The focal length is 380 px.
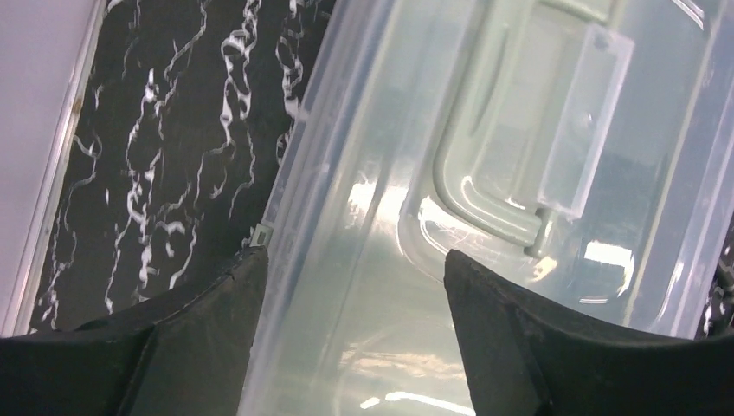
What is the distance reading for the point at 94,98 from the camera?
318 mm

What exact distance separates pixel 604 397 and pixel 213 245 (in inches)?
12.95

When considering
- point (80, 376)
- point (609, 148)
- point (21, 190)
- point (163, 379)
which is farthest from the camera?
point (21, 190)

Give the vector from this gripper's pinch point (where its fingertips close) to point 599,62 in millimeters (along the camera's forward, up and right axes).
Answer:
(111, 122, 171)

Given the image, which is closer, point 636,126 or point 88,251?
point 636,126

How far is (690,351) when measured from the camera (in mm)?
42

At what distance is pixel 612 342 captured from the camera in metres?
0.053

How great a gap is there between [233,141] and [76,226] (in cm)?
15.2

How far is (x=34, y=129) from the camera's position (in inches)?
11.82

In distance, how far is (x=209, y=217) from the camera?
1.104ft

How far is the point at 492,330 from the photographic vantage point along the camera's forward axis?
3.79 inches

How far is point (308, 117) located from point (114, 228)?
0.197 meters

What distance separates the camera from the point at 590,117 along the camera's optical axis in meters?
0.260

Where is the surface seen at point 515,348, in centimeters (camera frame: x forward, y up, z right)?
(8.3, -3.0, 3.4)

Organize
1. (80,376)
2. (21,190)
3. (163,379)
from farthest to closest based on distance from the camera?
(21,190)
(163,379)
(80,376)

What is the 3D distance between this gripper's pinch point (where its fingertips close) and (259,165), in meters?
0.221

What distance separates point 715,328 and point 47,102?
71.9cm

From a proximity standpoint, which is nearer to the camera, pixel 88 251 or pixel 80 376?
pixel 80 376

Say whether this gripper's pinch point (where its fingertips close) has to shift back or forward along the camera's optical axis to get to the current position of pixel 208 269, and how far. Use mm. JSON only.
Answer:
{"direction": "forward", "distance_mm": 188}

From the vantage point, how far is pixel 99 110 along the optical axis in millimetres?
319

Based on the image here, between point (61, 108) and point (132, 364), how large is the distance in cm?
35.1

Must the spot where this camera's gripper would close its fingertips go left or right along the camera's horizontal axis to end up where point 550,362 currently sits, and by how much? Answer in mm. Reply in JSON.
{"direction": "right", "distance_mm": 37}

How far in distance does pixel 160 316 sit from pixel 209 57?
12.36 inches

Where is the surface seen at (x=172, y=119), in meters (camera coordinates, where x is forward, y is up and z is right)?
(0.329, 0.082, -0.166)

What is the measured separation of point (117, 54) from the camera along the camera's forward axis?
32.0cm

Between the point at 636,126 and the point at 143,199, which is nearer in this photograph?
the point at 636,126

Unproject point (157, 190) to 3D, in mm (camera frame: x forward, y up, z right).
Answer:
(329, 19, -179)
